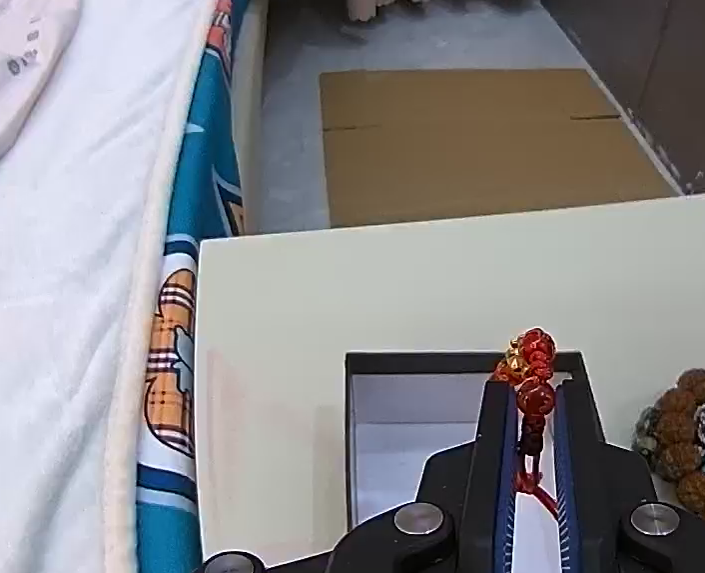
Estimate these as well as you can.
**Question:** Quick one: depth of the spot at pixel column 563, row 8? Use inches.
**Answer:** 61

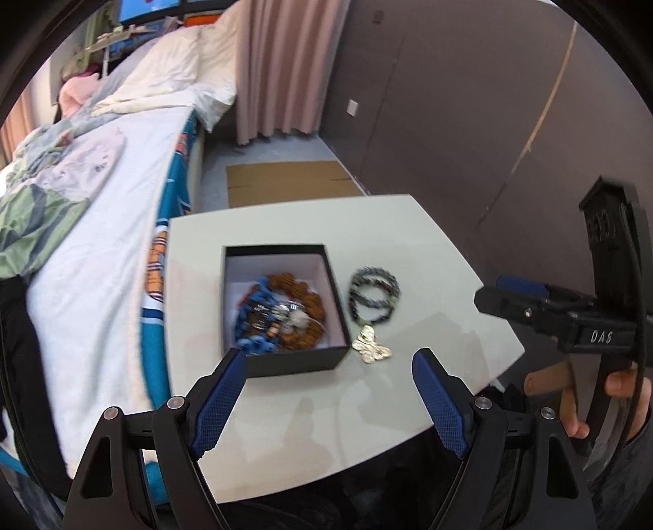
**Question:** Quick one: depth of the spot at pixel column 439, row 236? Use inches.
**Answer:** 16

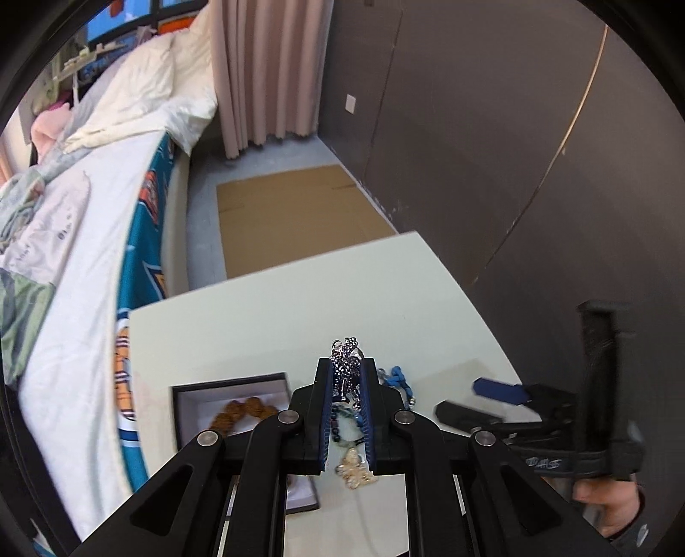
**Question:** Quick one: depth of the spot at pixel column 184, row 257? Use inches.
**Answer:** 28

